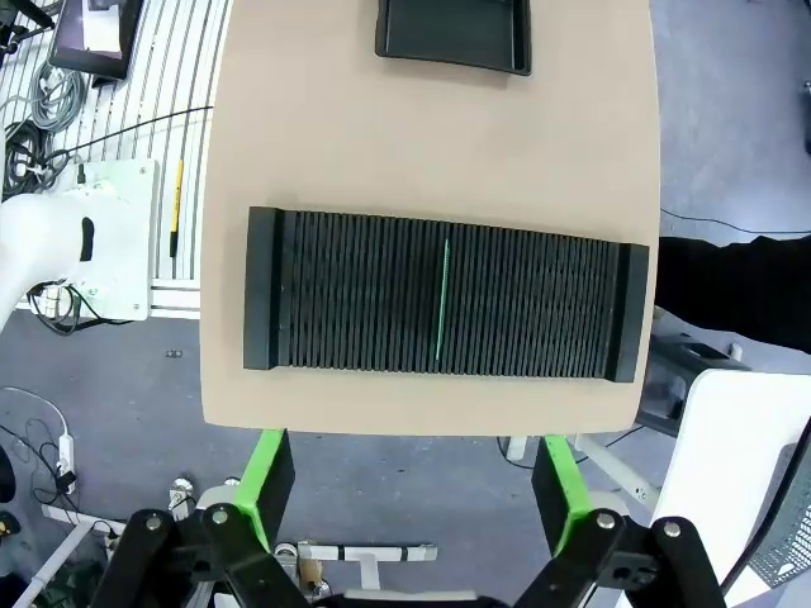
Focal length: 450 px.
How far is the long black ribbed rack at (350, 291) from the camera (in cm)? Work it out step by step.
True span: about 17.5 cm
Opposite edges: (441, 373), (449, 224)
Apparent span = sqrt((449 - 441)^2 + (373 - 224)^2) = 149 px
Depth = focal length * true span / apparent span = 450 * 17.5 / 149 = 52.9 cm
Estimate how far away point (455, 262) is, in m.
0.52
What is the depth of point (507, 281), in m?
0.53
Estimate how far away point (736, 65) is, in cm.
146.1
